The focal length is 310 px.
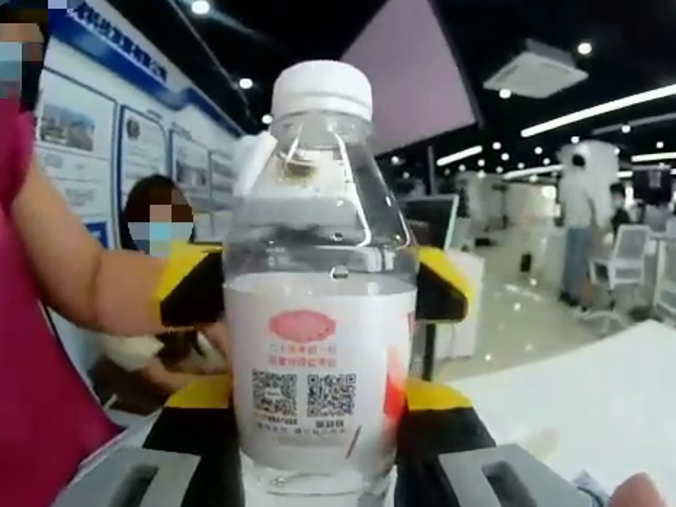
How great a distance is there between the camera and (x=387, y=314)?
0.225ft

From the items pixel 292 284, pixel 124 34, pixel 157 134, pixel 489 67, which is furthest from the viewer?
pixel 489 67

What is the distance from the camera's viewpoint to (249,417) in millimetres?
69

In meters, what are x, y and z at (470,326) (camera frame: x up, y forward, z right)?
(-0.517, 2.016, 0.945)

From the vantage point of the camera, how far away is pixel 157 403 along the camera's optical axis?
0.63 m

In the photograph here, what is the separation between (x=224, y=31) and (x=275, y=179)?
3167mm

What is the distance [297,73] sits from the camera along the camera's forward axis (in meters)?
0.08

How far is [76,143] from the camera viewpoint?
3.539 feet

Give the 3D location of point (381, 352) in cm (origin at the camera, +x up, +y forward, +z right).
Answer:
(-2.3, 6.9, 1.0)

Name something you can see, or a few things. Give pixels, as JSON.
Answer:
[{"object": "clear water bottle", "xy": [319, 327]}]

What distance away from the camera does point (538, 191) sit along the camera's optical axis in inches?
164.75

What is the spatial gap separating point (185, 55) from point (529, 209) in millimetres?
5204

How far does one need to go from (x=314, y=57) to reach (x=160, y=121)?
1778 millimetres

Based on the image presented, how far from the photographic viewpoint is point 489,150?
4.68 meters

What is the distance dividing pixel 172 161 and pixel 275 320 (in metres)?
2.74

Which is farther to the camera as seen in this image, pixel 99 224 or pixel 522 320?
pixel 522 320

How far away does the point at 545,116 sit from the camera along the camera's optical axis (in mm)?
3680

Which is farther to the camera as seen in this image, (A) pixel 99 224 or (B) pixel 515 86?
(B) pixel 515 86
